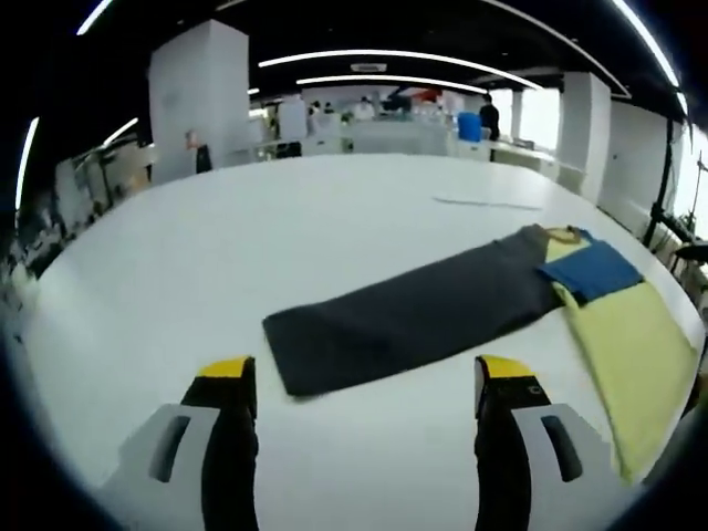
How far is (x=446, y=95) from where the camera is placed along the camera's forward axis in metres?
4.653

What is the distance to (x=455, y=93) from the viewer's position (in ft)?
15.017

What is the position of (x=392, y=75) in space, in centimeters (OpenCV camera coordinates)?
(73.0, -474.6, 457.6)

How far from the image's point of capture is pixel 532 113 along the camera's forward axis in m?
3.477

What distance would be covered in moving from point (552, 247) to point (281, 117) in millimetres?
2539

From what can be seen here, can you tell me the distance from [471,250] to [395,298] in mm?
146

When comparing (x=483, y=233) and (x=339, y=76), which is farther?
(x=339, y=76)

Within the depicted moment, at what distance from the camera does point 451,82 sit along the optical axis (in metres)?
4.514

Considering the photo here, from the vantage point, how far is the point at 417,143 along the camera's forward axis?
1072 millimetres

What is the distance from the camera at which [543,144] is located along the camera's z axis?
3.438 meters

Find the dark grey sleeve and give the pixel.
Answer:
(415, 321)

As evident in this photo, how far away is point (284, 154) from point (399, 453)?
8.930 feet

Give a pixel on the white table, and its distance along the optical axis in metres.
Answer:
[221, 266], 0.311 metres

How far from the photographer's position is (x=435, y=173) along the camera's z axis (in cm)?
67.6

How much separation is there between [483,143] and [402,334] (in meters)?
2.768

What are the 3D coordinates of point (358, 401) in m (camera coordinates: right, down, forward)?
(-0.003, 0.104, 0.153)

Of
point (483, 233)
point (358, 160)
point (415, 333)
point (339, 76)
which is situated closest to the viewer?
point (415, 333)

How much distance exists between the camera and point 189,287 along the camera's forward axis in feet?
0.876
